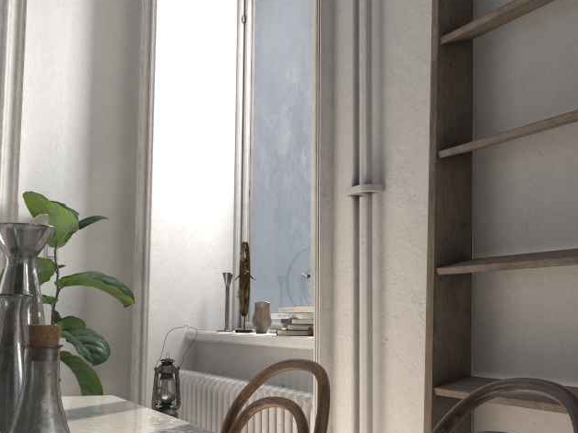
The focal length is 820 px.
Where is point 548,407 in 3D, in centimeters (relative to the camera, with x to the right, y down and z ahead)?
(46, 34, 147)

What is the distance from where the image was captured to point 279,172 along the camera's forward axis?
398 cm

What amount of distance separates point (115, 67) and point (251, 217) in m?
1.16

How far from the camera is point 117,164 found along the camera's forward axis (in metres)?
4.47

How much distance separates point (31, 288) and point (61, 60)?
323 centimetres

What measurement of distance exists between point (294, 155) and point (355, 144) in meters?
1.59

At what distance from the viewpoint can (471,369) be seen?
5.99ft

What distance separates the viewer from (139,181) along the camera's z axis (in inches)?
167

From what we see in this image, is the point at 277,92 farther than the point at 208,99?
No

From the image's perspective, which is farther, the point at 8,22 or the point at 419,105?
the point at 8,22

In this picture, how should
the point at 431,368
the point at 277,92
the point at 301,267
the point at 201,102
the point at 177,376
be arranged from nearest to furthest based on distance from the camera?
the point at 431,368
the point at 177,376
the point at 301,267
the point at 277,92
the point at 201,102

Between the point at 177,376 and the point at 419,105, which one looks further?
the point at 177,376

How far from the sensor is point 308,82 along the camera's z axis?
12.4ft

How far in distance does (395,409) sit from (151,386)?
2214mm

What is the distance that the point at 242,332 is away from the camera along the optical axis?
12.1ft

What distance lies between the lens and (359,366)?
7.35 ft

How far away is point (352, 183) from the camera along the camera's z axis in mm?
2260

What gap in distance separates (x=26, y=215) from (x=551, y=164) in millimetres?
3194

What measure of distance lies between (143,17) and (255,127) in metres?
0.85

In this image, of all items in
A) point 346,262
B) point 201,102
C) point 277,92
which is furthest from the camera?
point 201,102

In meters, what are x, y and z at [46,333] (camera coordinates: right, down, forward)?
(-0.27, 0.13, 0.91)

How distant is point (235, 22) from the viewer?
4.48 metres

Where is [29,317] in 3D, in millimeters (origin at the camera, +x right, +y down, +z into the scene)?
(-449, 175, 1393)
